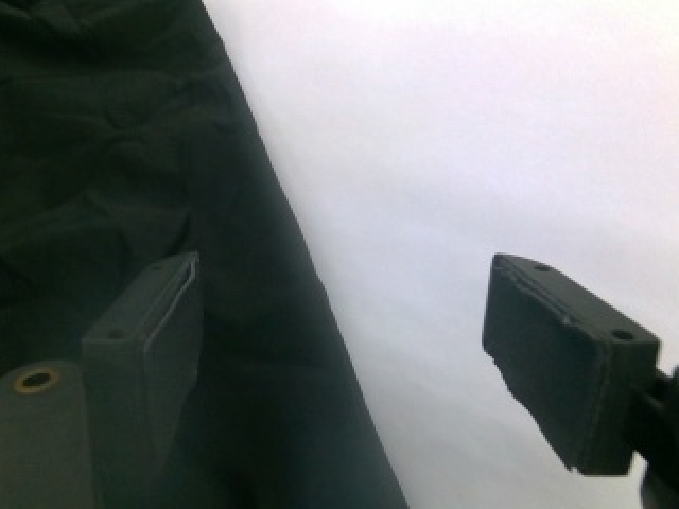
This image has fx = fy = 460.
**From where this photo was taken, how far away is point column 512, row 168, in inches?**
approximately 7.7 inches

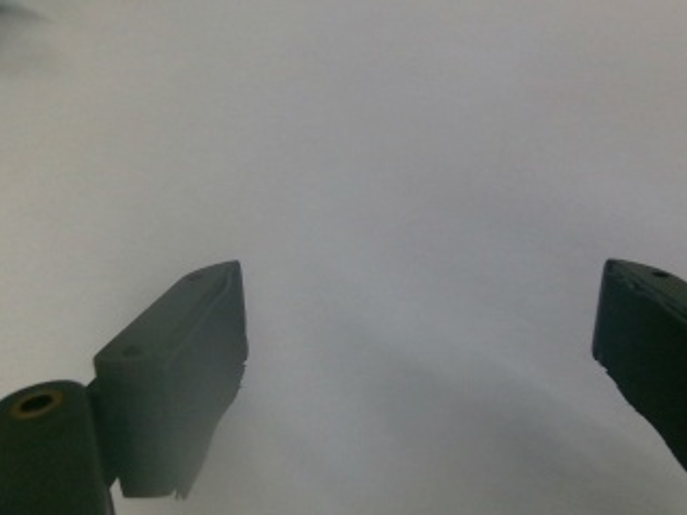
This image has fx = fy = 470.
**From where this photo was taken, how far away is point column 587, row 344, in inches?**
approximately 5.2 inches

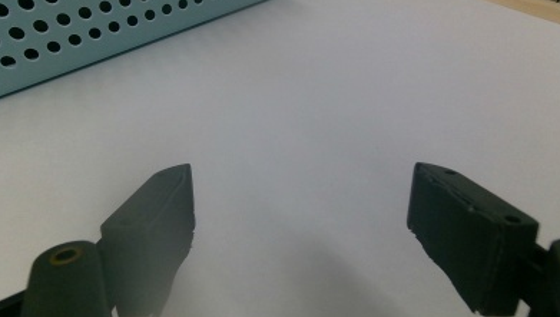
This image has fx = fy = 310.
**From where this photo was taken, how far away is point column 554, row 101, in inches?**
approximately 8.2 inches

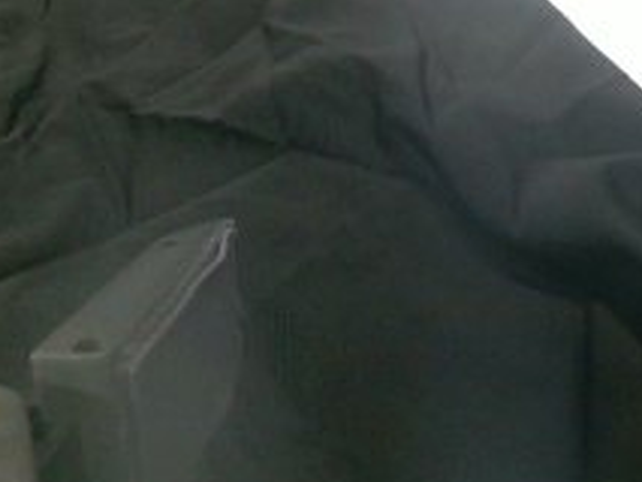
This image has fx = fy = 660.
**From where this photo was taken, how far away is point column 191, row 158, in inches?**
approximately 8.4 inches

